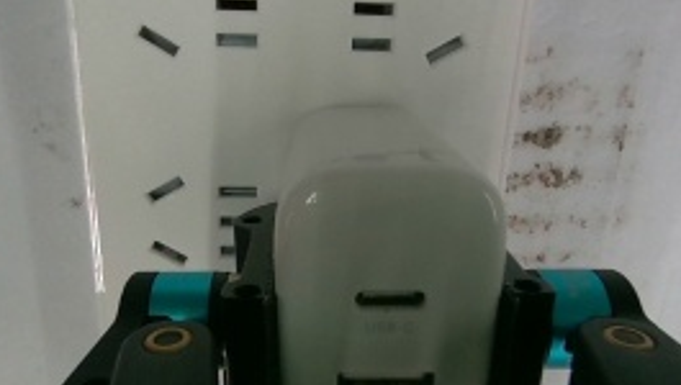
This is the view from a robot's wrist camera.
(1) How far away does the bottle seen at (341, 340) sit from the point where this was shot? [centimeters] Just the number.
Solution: Not in the image
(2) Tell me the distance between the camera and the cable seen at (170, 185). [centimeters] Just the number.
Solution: No cable in this image
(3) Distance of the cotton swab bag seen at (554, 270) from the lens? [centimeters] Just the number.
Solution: No cotton swab bag in this image
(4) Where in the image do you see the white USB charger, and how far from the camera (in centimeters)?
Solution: (389, 309), 7.5cm
